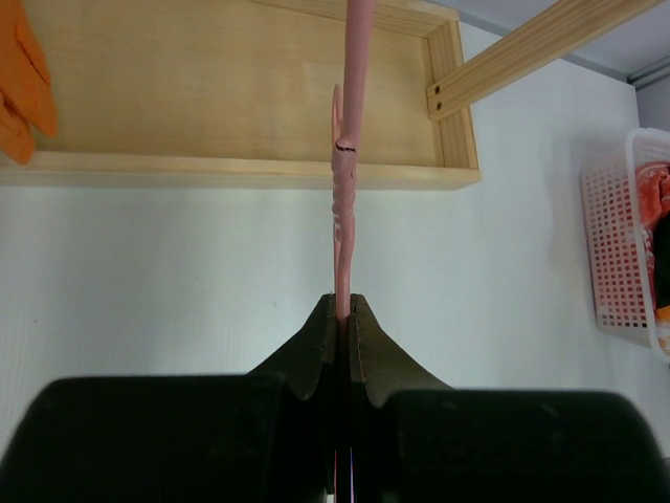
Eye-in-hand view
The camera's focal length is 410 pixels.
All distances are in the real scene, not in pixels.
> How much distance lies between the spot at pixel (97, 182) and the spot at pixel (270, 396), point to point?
403 mm
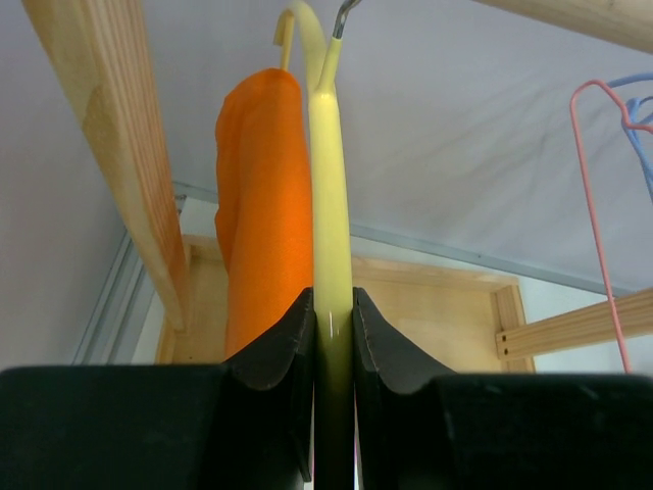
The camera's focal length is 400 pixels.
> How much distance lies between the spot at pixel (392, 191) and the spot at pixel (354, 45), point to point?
261 mm
